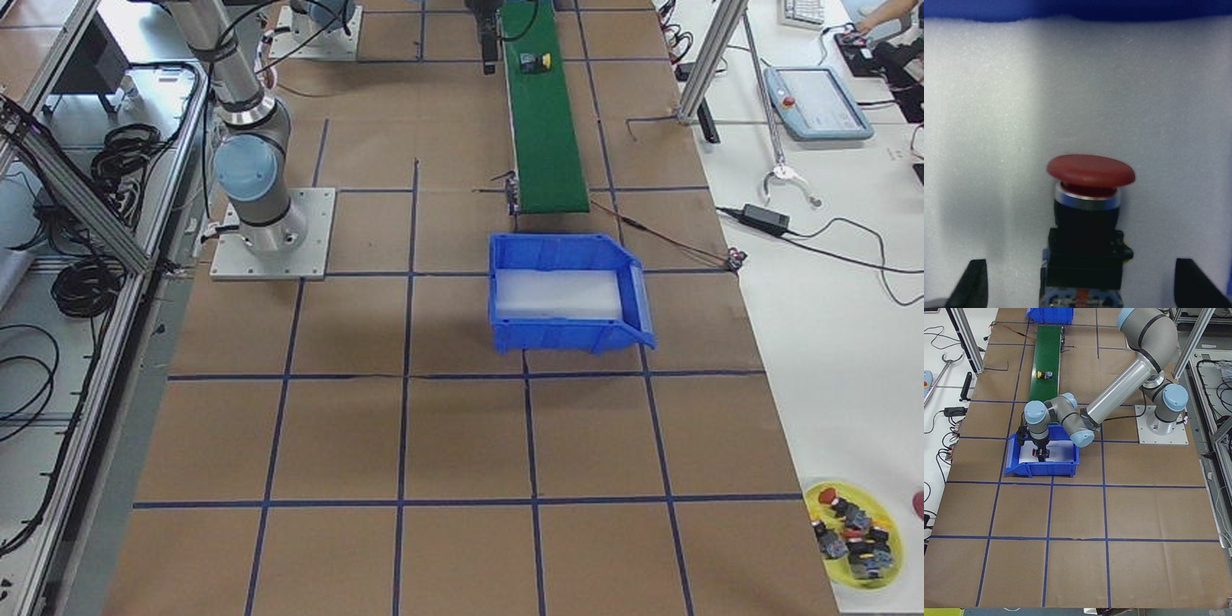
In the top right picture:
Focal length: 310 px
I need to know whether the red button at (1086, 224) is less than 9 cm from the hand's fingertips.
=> Yes
